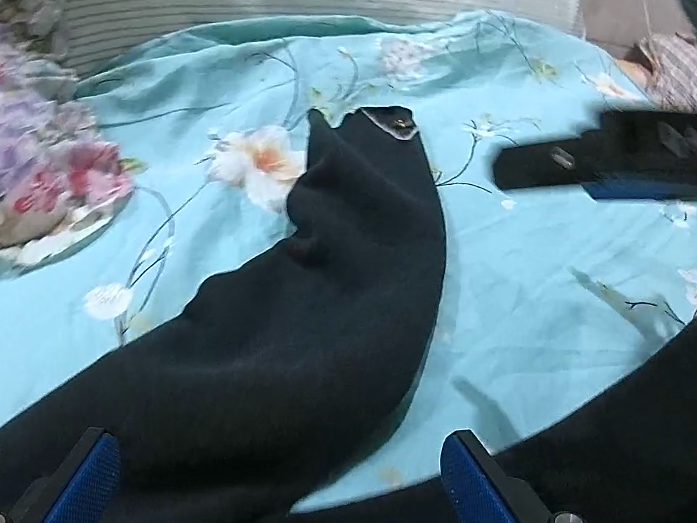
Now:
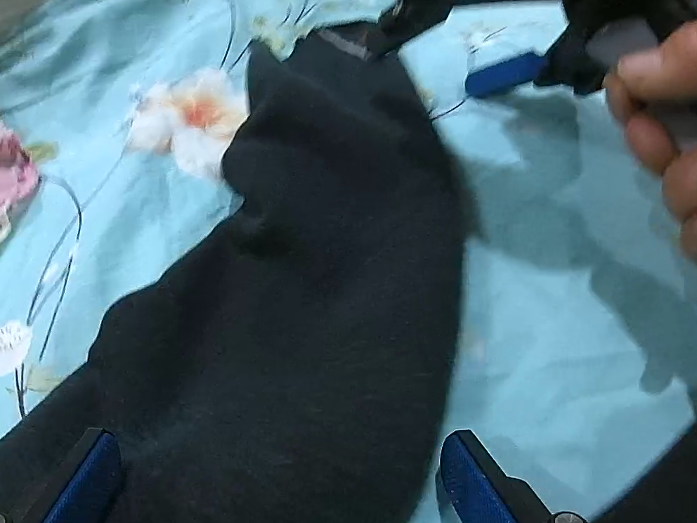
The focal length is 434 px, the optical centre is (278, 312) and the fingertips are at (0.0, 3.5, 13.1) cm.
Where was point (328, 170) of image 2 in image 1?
[360, 215]
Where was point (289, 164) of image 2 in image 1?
[333, 208]
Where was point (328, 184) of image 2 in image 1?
[359, 224]
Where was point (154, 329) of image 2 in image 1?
[234, 301]
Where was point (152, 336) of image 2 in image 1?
[232, 306]
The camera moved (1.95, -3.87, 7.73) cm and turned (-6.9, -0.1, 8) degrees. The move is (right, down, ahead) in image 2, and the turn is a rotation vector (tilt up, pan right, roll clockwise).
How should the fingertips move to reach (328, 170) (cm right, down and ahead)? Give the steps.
In image 1: (360, 215)
Lens distortion: small
With the camera's turn undone = (360, 215) rotated by (6.9, 0.1, -8) degrees = (345, 147)
Disparity in y = 147 − 170 = -23 px
Pixels from centre = 147 − 312 = -165 px
Depth = (focal length × move down − pixels from centre × move ahead) ÷ disparity = (434 × (-3.87) − (-165) × 7.73) ÷ (-23) = (-1679.58 − (-1275.45)) ÷ (-23) = -404.13 ÷ (-23) = 17.6 cm
Right of the camera ≈ 2.1 cm
Down from the camera ≈ -6.1 cm
Offset = (right, down, depth) − fingertips = (2.1, -6.1, 17.6) − (0.0, 3.5, 13.1) = (2.1, -9.6, 4.5) cm
If I closed now, would that point be between the fingertips? no
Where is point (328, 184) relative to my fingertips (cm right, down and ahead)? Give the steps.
In image 1: (359, 224)
Lens distortion: small
With the camera's turn undone = (359, 224) rotated by (6.9, 0.1, -8) degrees = (345, 157)
Disparity in y = 157 − 184 = -27 px
Pixels from centre = 157 − 312 = -155 px
Depth = (focal length × move down − pixels from centre × move ahead) ÷ disparity = (434 × (-3.87) − (-155) × 7.73) ÷ (-27) = (-1679.58 − (-1198.15)) ÷ (-27) = -481.43 ÷ (-27) = 17.8 cm
Right of the camera ≈ 2.1 cm
Down from the camera ≈ -5.5 cm
Offset = (right, down, depth) − fingertips = (2.1, -5.5, 17.8) − (0.0, 3.5, 13.1) = (2.1, -9.0, 4.7) cm
If I closed now, would that point be between the fingertips? no
